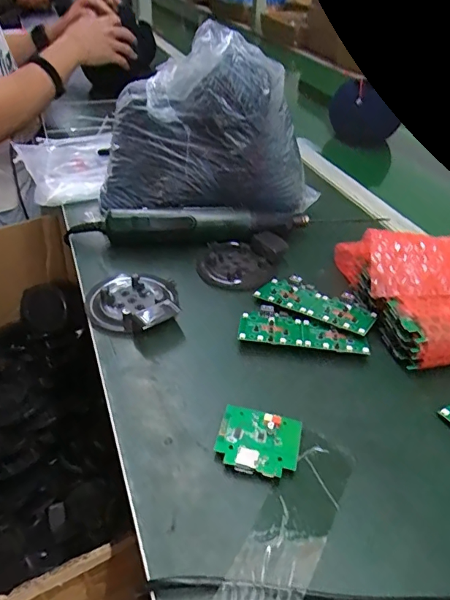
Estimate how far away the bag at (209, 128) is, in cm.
56.4
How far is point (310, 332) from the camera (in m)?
0.435
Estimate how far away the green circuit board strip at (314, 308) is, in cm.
47.2
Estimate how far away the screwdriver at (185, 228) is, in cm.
55.1
